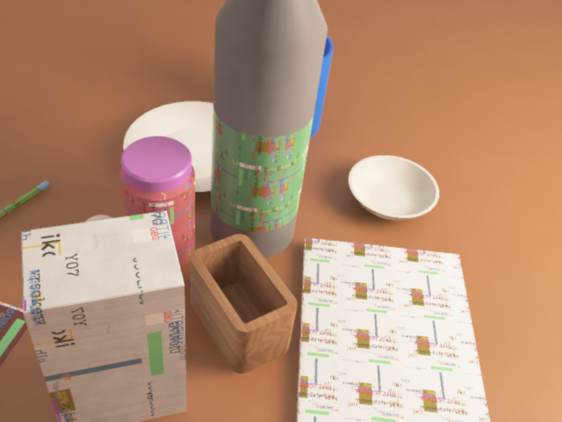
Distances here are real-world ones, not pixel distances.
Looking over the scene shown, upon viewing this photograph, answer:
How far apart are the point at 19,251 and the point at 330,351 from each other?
1.029ft

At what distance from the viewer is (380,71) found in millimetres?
892

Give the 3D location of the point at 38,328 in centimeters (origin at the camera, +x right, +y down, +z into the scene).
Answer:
(-14.8, 7.2, 38.2)

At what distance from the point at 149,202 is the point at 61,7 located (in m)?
0.547

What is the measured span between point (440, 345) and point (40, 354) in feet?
1.114

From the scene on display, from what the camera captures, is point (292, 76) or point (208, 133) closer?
point (292, 76)

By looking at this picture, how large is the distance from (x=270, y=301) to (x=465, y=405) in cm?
18.2

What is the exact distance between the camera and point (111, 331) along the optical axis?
40.6cm

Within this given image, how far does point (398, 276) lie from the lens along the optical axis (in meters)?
0.619

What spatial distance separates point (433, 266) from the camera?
2.074 ft

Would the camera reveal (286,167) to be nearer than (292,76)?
No

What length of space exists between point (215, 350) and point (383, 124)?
390 mm

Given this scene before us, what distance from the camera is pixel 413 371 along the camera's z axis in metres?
0.547

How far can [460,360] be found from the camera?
0.559 m

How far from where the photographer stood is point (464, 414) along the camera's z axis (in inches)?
20.60

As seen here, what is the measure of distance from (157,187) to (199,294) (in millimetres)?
100

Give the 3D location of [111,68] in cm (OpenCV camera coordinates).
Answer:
(-22.7, -19.0, 83.9)

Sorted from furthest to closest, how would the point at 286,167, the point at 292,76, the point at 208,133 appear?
the point at 208,133
the point at 286,167
the point at 292,76

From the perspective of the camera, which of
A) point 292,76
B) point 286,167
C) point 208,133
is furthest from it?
point 208,133

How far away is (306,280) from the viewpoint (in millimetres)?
604

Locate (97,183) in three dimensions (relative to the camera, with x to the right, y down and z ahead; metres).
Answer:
(-0.199, -0.030, 0.684)

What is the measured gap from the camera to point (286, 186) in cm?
57.3
